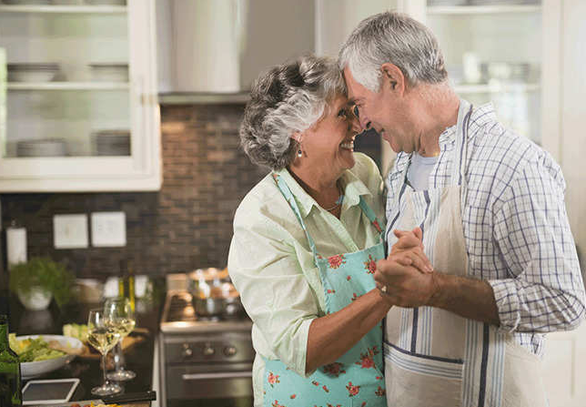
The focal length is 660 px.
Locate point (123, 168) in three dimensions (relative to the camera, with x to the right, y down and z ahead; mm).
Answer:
(-732, -149, 2858)

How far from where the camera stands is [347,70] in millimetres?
1612

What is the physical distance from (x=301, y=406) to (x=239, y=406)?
128 centimetres

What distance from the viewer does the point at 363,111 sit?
1.59 metres

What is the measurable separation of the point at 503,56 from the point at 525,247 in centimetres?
185

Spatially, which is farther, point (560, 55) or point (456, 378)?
point (560, 55)

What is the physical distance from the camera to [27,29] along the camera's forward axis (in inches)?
111

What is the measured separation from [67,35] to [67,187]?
0.65 metres

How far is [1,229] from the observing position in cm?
314

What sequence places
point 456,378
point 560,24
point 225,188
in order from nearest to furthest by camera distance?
point 456,378 → point 560,24 → point 225,188

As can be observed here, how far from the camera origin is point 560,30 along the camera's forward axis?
2804mm

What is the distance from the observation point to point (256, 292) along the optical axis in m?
1.48

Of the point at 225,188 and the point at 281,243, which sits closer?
the point at 281,243

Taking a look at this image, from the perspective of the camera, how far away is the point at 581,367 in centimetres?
265

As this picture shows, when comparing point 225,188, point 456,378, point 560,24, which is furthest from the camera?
point 225,188

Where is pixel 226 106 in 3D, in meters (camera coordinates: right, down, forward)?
(-0.33, -0.48, 3.27)

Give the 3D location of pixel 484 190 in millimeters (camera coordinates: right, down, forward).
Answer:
(396, -26, 1356)

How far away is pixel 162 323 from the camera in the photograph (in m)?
2.73

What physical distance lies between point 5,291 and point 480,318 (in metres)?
2.46

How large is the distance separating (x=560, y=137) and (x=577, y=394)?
1070 millimetres

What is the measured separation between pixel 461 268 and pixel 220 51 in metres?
1.81

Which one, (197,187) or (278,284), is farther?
(197,187)

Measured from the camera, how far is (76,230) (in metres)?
3.18
